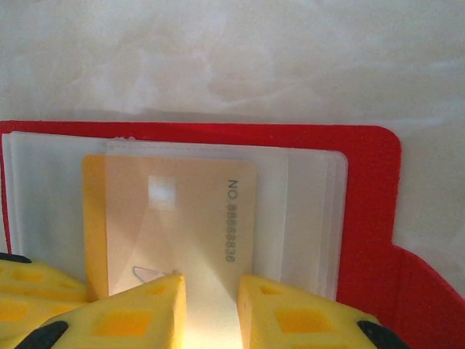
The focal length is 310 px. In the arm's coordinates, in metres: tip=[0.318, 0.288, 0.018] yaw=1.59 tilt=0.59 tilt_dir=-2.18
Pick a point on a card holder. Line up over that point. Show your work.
Card holder: pixel (366, 177)
Spot straight below the gripper: (214, 289)
Error right in the picture ≈ 0.039 m
Error up in the picture ≈ 0.035 m
Picture right, in the arm's axes = (cos(yaw), sin(yaw)) = (cos(1.59), sin(1.59)) = (-0.019, 1.000)
Picture up, in the arm's axes = (-sin(yaw), cos(yaw)) = (-1.000, -0.019)
Move = error right × picture right + error up × picture up = 0.039 × (-0.019, 1.000) + 0.035 × (-1.000, -0.019) = (-0.036, 0.038) m
New position = tip + move = (0.318, 0.288) + (-0.036, 0.038) = (0.282, 0.326) m
Distance to move = √((-0.036)² + 0.038²) = 0.052 m
Lined up before moving (within 0.02 m)? 0.052 ≥ 0.02, so no
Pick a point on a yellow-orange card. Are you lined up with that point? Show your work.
Yellow-orange card: pixel (169, 216)
Spot straight below the gripper: (214, 289)
Error right in the picture ≈ -0.014 m
Error up in the picture ≈ 0.021 m
Picture right, in the arm's axes = (cos(yaw), sin(yaw)) = (cos(1.59), sin(1.59)) = (-0.019, 1.000)
Picture up, in the arm's axes = (-sin(yaw), cos(yaw)) = (-1.000, -0.019)
Move = error right × picture right + error up × picture up = -0.014 × (-0.019, 1.000) + 0.021 × (-1.000, -0.019) = (-0.021, -0.014) m
New position = tip + move = (0.318, 0.288) + (-0.021, -0.014) = (0.297, 0.274) m
Distance to move = √((-0.021)² + (-0.014)²) = 0.025 m
Lined up (within 0.02 m)? 0.025 ≥ 0.02, so no
